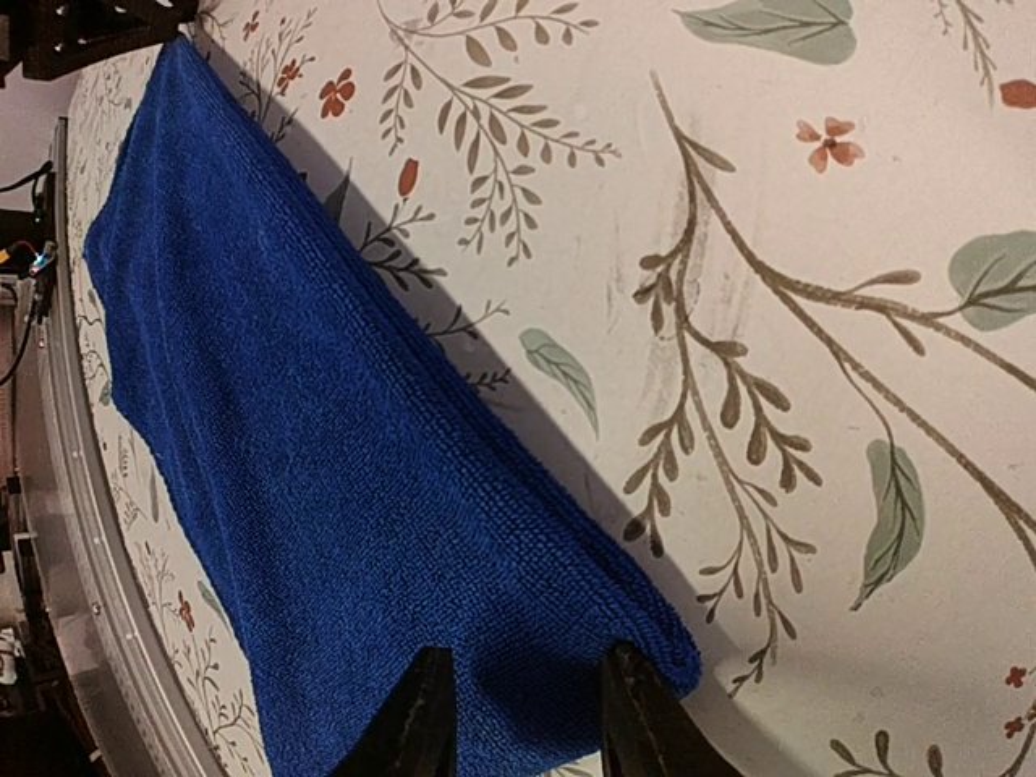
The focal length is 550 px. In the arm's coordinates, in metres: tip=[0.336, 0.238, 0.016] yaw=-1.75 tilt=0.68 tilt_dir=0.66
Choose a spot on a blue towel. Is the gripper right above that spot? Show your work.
Blue towel: pixel (368, 518)
Where the gripper would land: (538, 659)
Gap right in the picture ~ -0.044 m
Gap up in the picture ~ 0.023 m
Picture right, in the arm's axes = (cos(yaw), sin(yaw)) = (cos(-1.75), sin(-1.75)) = (-0.178, -0.984)
Picture up, in the arm's axes = (-sin(yaw), cos(yaw)) = (0.984, -0.178)
Move = gap right * picture right + gap up * picture up = -0.044 * (-0.178, -0.984) + 0.023 * (0.984, -0.178) = (0.030, 0.039) m
Target = tip + move = (0.336, 0.238) + (0.030, 0.039) = (0.366, 0.277) m
Length of the move = sqrt(0.030**2 + 0.039**2) = 0.049 m
Lined up (within 0.02 m)? 0.049 >= 0.02, so no
